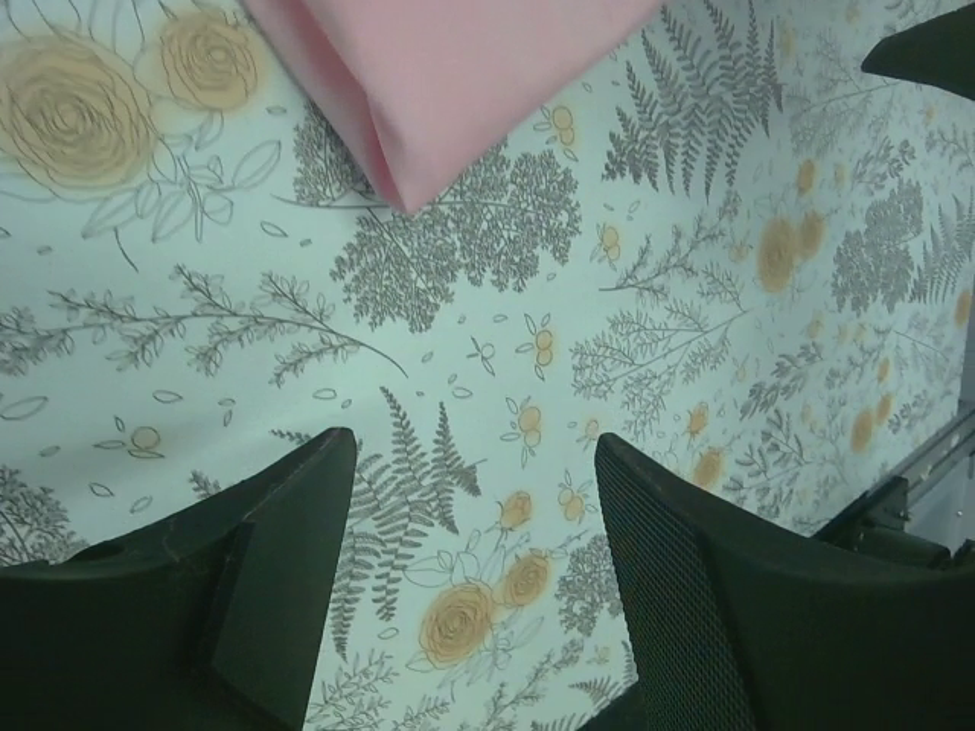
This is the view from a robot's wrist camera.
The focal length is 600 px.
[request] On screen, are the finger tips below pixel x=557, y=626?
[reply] no
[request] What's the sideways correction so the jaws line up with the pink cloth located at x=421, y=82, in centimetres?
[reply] 1.6 centimetres left
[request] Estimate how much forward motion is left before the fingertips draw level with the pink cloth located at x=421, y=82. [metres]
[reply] 0.099 metres
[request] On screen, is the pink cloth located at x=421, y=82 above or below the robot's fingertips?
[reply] above
